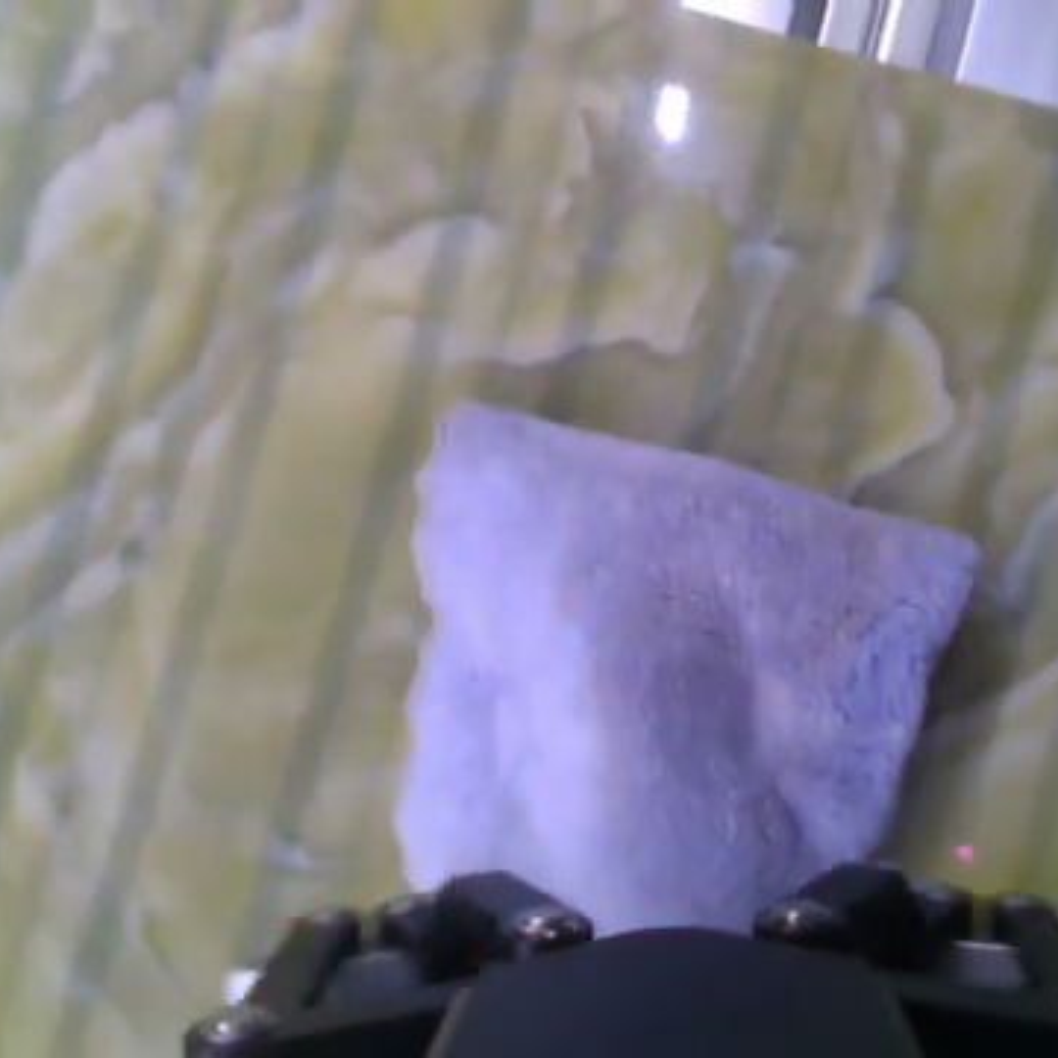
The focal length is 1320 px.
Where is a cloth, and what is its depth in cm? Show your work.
Location: (695, 618)
Endpoints: (427, 640), (906, 756)
Span in the image = √((906 - 427)² + (756 - 640)²) = 493 px
True span ≈ 13.0 cm
Depth = focal length × true span / span in the image = 1320 × 13.0 / 493 = 34.8 cm
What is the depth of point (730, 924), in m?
0.313
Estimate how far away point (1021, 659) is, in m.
0.367
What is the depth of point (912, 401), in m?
0.370
